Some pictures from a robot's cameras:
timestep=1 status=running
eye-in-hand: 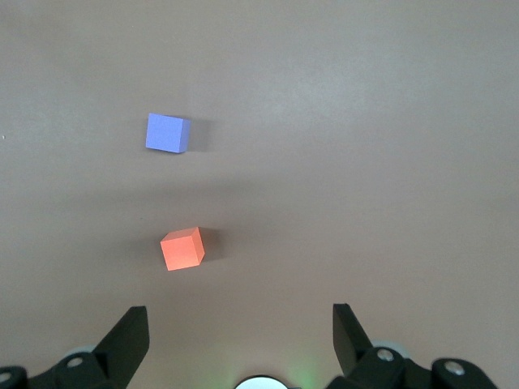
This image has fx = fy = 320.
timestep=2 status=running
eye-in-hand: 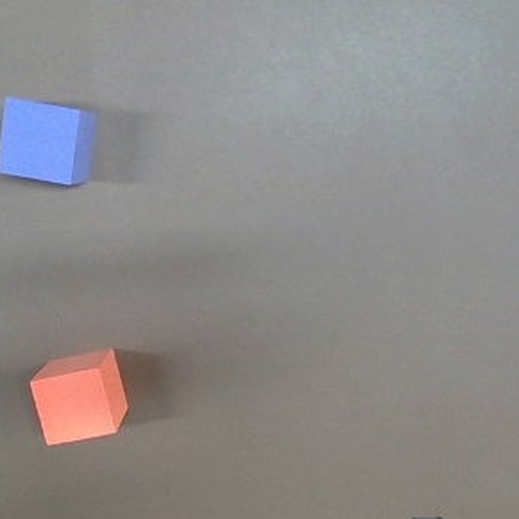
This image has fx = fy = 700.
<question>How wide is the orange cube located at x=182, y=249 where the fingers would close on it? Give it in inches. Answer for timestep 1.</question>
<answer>Close to 3.3 inches.</answer>
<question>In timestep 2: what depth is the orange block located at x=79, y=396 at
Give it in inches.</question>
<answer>Approximately 23.5 inches.</answer>
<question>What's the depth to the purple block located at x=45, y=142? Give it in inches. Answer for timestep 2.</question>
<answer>Roughly 21.8 inches.</answer>
